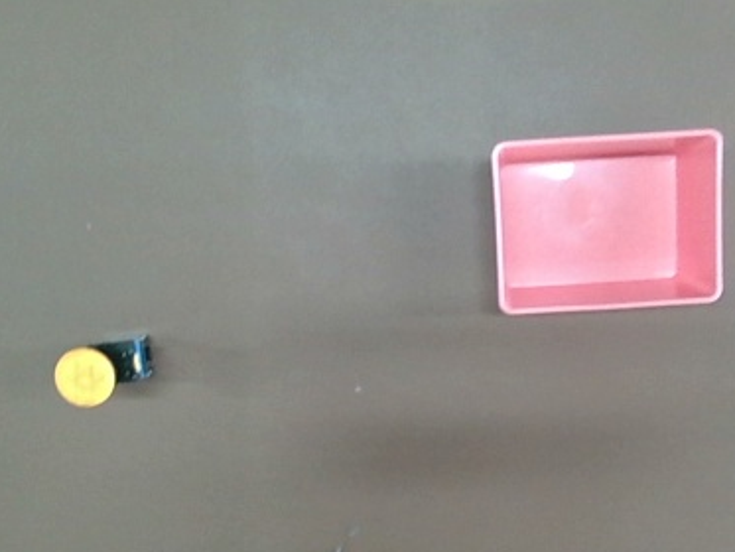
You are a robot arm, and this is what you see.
the pink bin at column 607, row 221 ↔ the surface at column 643, row 438 distance	6.6 inches.
distance camera to the surface at column 355, row 411	22.7 inches.
yellow button (x, y)	column 85, row 377
